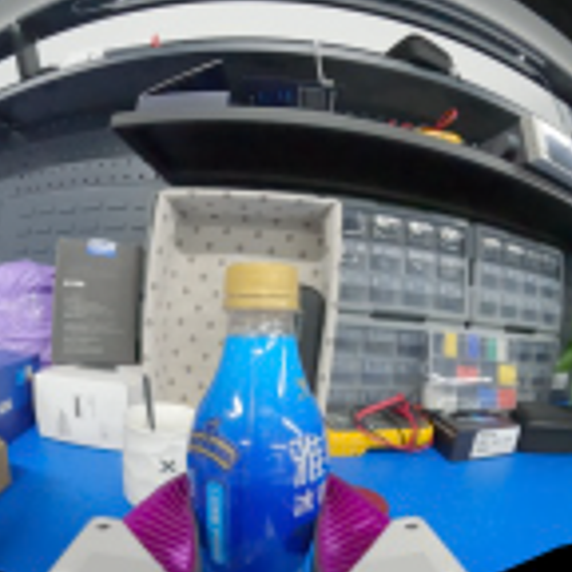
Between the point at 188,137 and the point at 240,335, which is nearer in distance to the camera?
the point at 240,335

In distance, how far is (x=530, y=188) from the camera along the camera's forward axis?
0.465m

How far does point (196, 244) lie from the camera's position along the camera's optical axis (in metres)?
0.531

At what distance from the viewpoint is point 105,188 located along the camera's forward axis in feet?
2.317

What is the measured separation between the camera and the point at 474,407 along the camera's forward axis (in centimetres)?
49.2

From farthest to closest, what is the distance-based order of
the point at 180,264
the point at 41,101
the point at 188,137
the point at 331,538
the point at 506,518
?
the point at 41,101, the point at 180,264, the point at 188,137, the point at 506,518, the point at 331,538

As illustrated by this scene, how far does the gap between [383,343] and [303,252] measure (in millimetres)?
201

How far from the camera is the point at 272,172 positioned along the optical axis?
0.650 m

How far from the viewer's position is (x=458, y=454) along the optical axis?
42.2cm

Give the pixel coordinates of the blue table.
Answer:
[522, 514]

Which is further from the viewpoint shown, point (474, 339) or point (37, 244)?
point (37, 244)

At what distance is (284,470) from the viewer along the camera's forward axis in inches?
3.56

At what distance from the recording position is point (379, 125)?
0.429 m

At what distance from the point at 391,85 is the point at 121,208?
641 mm

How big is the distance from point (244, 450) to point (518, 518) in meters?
0.386

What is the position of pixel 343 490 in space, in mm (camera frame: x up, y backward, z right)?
(-73, -109, 23)

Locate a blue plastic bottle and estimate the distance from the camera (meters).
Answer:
(256, 458), 0.090 meters

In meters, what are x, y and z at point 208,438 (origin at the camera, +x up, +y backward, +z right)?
(-0.045, -0.094, -0.023)

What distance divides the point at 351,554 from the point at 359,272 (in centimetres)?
51.3
